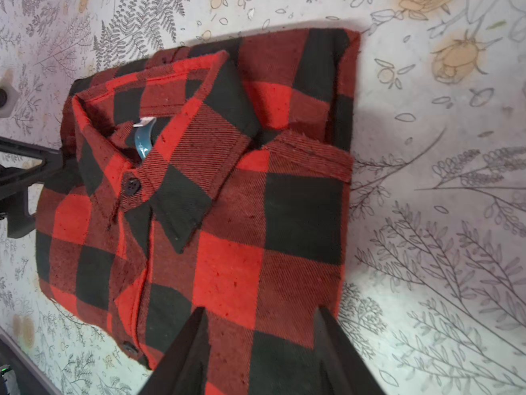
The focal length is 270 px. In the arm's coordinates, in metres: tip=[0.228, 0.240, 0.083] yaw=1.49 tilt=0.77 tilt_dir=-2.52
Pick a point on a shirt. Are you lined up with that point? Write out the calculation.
Shirt: at (211, 224)
Spot straight below the gripper: (307, 286)
Error right in the image ~ -0.055 m
Error up in the image ~ 0.027 m
Image right, in the arm's axes = (cos(yaw), sin(yaw)) = (cos(1.49), sin(1.49)) = (0.081, 0.997)
Image up, in the arm's axes = (-sin(yaw), cos(yaw)) = (-0.997, 0.081)
Move = error right * image right + error up * image up = -0.055 * (0.081, 0.997) + 0.027 * (-0.997, 0.081) = (-0.031, -0.053) m
New position = tip + move = (0.228, 0.240) + (-0.031, -0.053) = (0.197, 0.187) m
Distance to move = sqrt((-0.031)**2 + (-0.053)**2) = 0.061 m
Lined up (within 0.02 m)? 0.061 >= 0.02, so no
